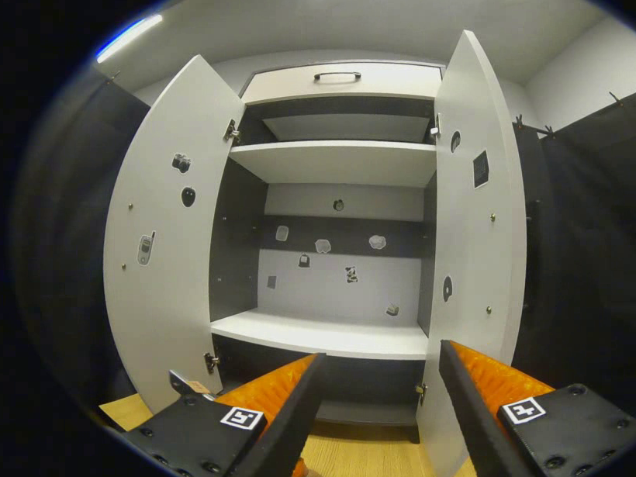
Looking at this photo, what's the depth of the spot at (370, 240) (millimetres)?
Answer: About 740 millimetres.
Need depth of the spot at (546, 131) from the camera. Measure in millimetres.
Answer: About 741 millimetres.
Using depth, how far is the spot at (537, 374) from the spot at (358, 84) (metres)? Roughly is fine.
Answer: About 1.42 metres.
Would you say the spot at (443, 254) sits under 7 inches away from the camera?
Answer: No.
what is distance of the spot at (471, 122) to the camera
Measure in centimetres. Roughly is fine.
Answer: About 25 centimetres.
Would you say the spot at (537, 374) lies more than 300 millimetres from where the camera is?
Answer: Yes.
